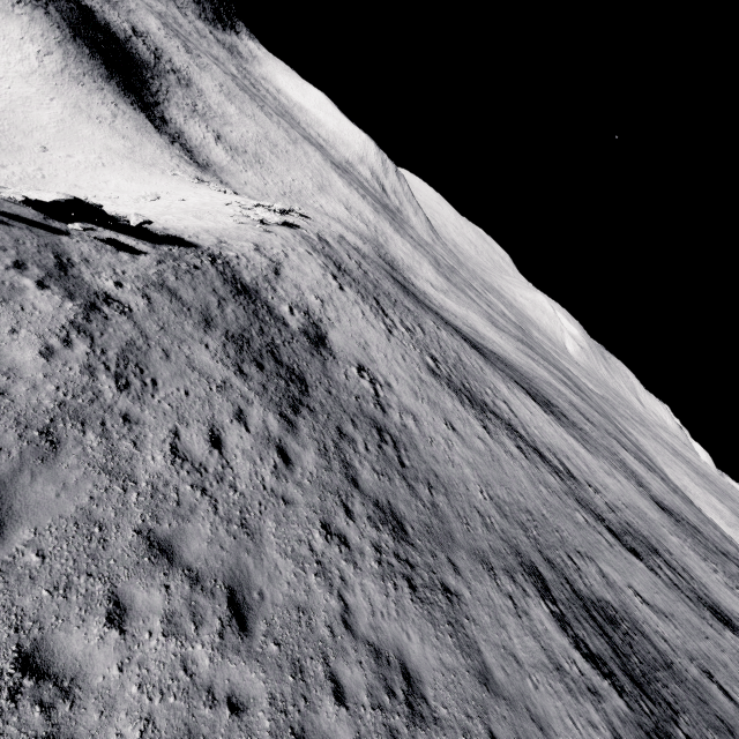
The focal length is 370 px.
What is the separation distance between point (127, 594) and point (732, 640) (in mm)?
33530

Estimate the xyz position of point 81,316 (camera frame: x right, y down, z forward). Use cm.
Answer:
(-745, -136, 955)

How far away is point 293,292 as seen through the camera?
65.7 ft

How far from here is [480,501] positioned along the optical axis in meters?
16.0

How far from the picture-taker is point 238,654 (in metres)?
6.25

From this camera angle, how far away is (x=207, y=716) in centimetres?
543

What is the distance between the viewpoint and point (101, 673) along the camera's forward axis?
5094 millimetres

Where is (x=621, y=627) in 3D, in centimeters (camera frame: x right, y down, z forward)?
(1041, 1065, 1524)

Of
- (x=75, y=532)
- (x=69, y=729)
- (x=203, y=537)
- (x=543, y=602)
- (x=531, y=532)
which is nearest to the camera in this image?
(x=69, y=729)

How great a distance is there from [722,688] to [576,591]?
870 cm

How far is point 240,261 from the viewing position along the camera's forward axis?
18.9m

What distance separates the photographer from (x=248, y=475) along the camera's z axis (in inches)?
364

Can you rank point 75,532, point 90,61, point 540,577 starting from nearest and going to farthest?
point 75,532
point 540,577
point 90,61

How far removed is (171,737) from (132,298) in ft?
35.1

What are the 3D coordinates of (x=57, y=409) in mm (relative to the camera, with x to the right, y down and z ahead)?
(-6271, 800, 7418)

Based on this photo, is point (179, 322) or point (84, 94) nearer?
point (179, 322)

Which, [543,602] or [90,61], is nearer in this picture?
[543,602]

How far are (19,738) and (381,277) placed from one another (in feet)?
122

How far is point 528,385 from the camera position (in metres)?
52.1

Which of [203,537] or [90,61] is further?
[90,61]

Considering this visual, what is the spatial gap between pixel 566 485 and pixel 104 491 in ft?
89.9

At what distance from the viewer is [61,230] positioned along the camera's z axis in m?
13.1

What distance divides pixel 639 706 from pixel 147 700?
48.6ft
